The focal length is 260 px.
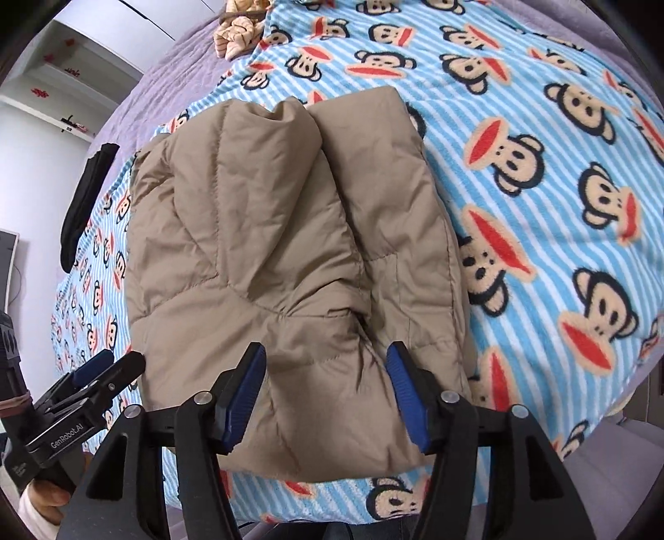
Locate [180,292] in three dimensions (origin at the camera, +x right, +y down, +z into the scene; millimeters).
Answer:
(-97, 6, 150)

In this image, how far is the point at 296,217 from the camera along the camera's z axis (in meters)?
0.139

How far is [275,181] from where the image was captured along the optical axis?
128mm

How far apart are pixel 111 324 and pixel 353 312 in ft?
1.629

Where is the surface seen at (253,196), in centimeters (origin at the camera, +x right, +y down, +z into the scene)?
(-4.0, -4.9, 13.3)

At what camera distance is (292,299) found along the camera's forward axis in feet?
0.452

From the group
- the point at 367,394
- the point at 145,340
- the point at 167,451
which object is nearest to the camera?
the point at 367,394

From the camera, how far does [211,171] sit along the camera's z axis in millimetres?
139

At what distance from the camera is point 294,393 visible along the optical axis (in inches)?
4.83

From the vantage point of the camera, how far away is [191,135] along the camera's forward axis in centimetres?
14.7

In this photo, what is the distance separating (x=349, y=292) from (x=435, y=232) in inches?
2.19

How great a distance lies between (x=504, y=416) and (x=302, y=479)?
106 mm

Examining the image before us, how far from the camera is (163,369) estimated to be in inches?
5.53

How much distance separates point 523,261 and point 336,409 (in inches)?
6.48

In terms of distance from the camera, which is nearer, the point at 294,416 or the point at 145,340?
the point at 294,416

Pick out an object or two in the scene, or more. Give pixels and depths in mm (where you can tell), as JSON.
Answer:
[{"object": "blue striped monkey-print blanket", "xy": [539, 165]}, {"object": "black garment", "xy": [83, 199]}, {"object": "tan puffer jacket", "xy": [248, 229], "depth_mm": 136}, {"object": "striped beige garment", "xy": [236, 33]}]

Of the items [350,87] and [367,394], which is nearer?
[367,394]

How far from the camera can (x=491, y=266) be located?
0.532 ft
